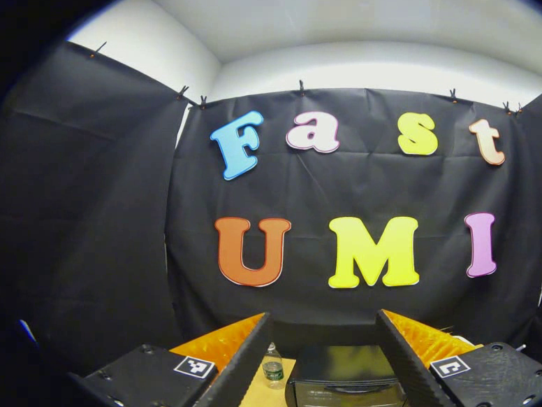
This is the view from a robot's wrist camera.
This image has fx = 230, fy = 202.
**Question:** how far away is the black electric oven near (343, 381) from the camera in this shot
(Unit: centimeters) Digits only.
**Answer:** 29.4

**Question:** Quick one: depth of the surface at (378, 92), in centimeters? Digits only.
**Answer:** 86.7

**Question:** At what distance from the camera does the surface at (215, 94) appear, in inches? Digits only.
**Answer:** 65.2

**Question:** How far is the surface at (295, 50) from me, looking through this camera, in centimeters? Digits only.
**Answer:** 153.6

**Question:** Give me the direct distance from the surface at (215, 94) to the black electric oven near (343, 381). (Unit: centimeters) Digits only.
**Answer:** 208.2

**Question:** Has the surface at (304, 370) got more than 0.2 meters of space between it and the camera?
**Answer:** Yes

